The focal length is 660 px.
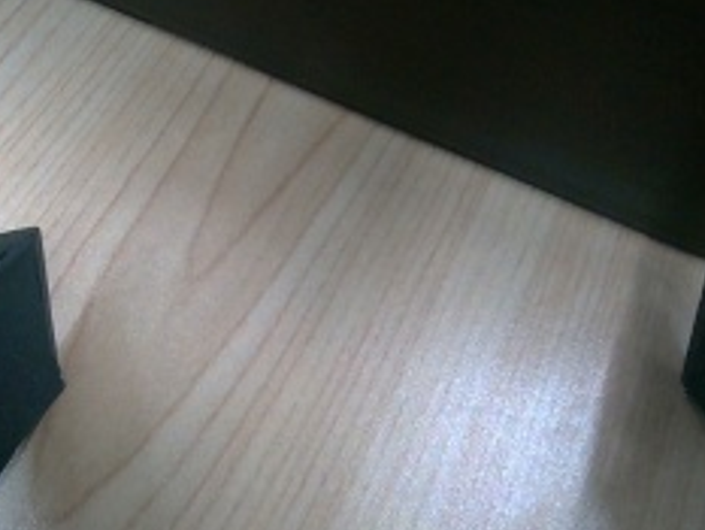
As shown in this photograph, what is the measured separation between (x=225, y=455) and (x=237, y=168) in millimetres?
46

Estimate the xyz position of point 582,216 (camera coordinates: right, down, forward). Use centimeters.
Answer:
(3.7, -0.8, 10.9)

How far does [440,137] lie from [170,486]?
0.067 metres

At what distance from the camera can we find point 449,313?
101 millimetres

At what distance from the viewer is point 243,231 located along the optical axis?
104 millimetres

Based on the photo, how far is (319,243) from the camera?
0.104 meters

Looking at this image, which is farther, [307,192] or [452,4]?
[307,192]

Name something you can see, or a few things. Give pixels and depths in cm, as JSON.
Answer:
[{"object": "dark tray wall", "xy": [512, 22], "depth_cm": 8.2}]

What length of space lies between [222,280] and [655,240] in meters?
0.069

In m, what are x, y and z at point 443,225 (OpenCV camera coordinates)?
(0.014, -0.006, 0.107)

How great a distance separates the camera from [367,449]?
93 millimetres

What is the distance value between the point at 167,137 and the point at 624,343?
8.0 cm

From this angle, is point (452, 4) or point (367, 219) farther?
point (367, 219)

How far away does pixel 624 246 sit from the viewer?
10.8 cm

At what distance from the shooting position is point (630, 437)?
96 mm

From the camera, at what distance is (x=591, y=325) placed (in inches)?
4.03

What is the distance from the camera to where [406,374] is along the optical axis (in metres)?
0.097
